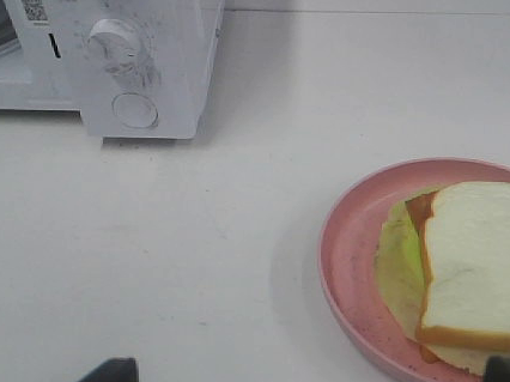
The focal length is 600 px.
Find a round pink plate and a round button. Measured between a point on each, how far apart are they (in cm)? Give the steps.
Round pink plate: pixel (357, 214), depth ≈ 46.7 cm
Round button: pixel (134, 109), depth ≈ 49.7 cm
Offset in the image plane ≈ 20.2 cm
Depth offset = 49.7 - 46.7 = 3.0 cm
Distance = √(offset in the image plane² + depth offset²) = √(20.2² + 3.0²) = 20.4 cm
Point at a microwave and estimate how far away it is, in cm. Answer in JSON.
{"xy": [115, 52], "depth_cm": 43.7}
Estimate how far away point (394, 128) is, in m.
0.563
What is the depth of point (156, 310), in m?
0.426
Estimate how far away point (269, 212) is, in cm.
49.0
